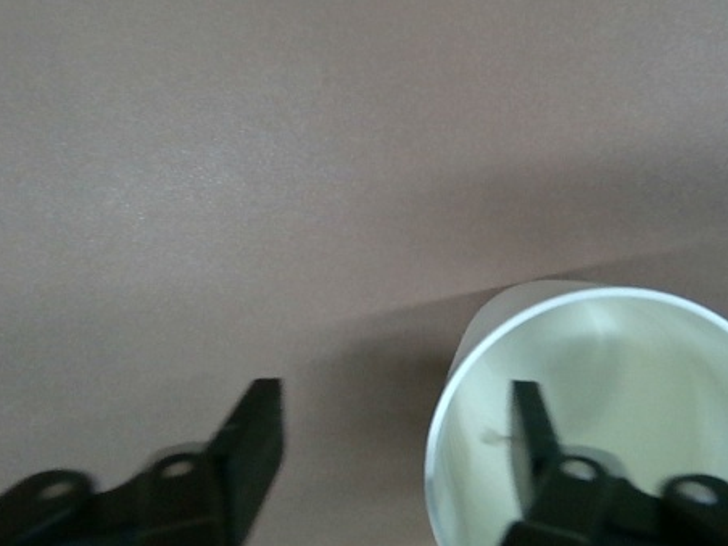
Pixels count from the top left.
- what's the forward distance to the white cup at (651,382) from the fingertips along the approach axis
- 0.027m.
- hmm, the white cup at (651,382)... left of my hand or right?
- Right.
